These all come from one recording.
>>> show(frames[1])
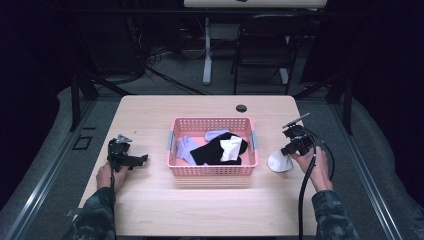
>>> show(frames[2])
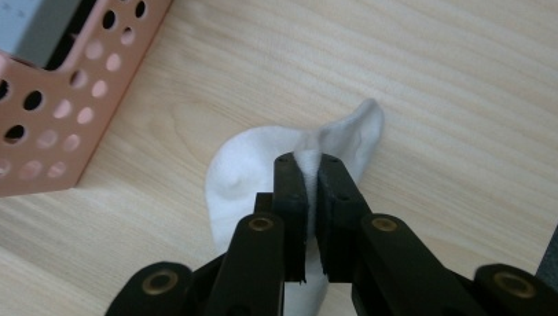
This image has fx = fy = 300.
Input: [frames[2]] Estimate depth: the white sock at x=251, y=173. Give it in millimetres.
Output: Approximately 142 mm.
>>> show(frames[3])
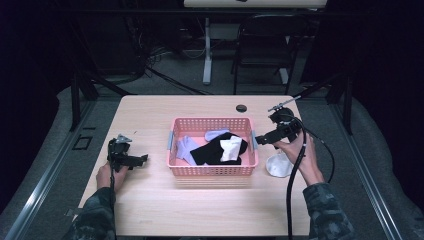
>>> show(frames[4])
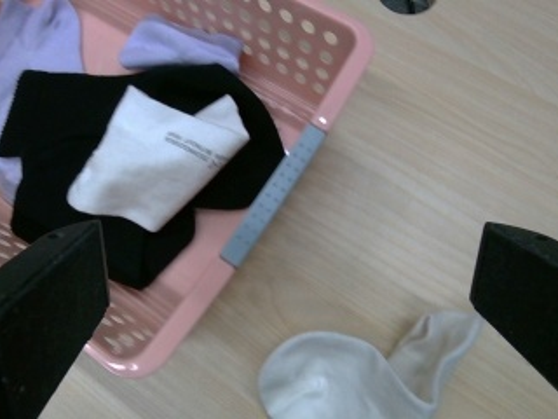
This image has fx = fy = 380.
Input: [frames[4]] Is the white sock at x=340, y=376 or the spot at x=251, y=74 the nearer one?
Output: The white sock at x=340, y=376.
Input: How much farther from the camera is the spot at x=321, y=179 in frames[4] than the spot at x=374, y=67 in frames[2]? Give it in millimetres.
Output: 103 mm.
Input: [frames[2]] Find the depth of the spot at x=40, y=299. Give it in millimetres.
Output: Approximately 164 mm.
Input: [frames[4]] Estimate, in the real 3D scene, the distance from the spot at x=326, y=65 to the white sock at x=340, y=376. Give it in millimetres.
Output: Approximately 191 mm.
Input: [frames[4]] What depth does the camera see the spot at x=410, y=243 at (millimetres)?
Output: Approximately 256 mm.
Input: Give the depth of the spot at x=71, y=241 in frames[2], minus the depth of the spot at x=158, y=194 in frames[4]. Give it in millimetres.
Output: -56 mm.
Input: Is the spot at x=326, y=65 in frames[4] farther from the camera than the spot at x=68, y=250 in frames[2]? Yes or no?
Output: Yes.
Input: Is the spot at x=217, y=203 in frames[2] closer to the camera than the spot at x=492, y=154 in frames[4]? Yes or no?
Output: Yes.
